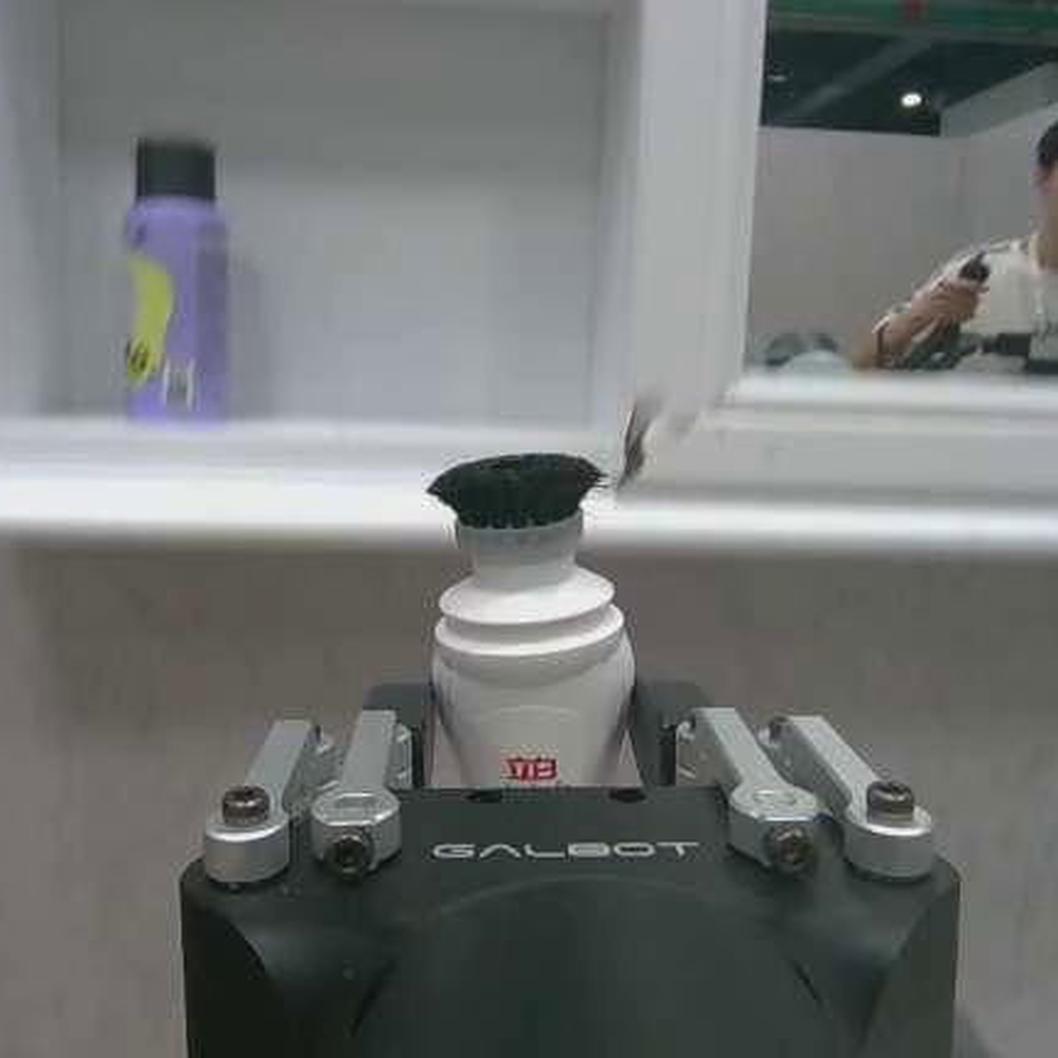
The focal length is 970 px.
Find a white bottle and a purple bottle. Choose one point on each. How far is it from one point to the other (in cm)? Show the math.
White bottle: pixel (532, 667), depth ≈ 19.7 cm
Purple bottle: pixel (177, 236), depth ≈ 40.4 cm
Difference in the image plane ≈ 19.9 cm
Depth difference = 40.4 − 19.7 = 20.7 cm
Total distance = √(difference in the image plane² + depth difference²) = √(19.9² + 20.7²) = 28.7 cm
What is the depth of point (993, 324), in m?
0.438
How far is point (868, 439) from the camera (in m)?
0.395
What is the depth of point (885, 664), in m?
0.529
